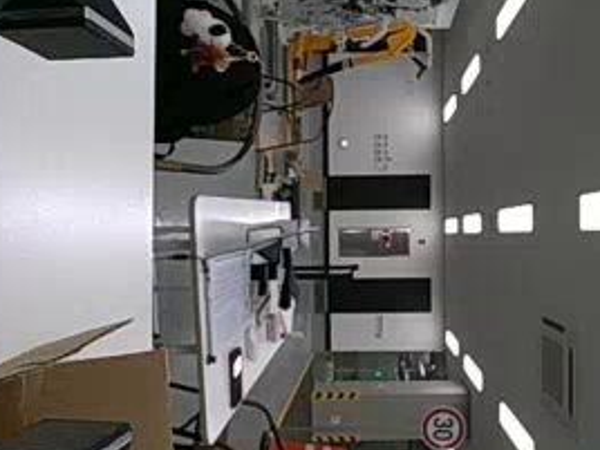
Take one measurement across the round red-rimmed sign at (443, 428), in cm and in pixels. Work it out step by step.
True span ≈ 42.9 cm
Endpoints: (424, 428), (466, 428)
Span in the image = 466 − 424 = 42 px
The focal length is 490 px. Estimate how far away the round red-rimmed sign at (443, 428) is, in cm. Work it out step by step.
Depth = focal length × true span ÷ span in the image = 490 × 42.9 ÷ 42 = 500.5 cm
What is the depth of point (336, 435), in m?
7.998
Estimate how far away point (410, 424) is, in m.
7.990
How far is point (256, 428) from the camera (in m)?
4.819
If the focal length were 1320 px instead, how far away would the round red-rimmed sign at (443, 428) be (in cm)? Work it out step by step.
Depth = focal length × true span ÷ span in the image = 1320 × 42.9 ÷ 42 = 1348.3 cm
